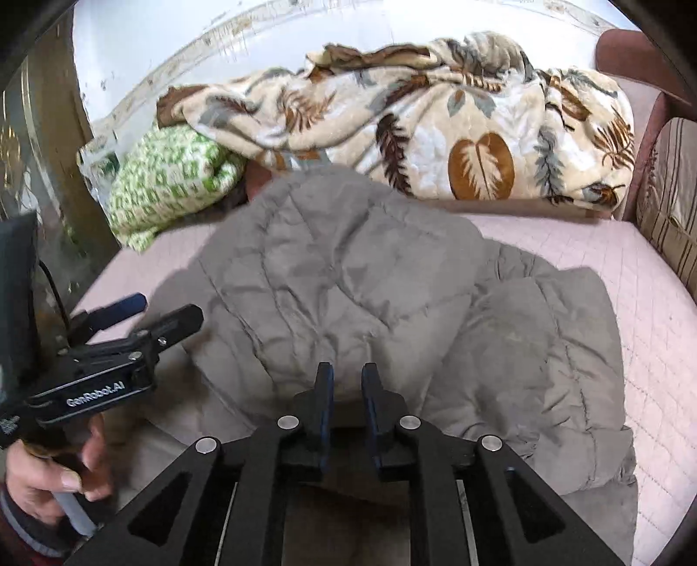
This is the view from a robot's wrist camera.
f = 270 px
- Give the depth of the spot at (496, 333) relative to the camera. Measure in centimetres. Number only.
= 15.9
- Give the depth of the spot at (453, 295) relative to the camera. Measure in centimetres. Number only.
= 15.5
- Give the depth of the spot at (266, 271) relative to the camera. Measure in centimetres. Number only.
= 18.7
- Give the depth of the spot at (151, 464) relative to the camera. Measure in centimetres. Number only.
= 14.4
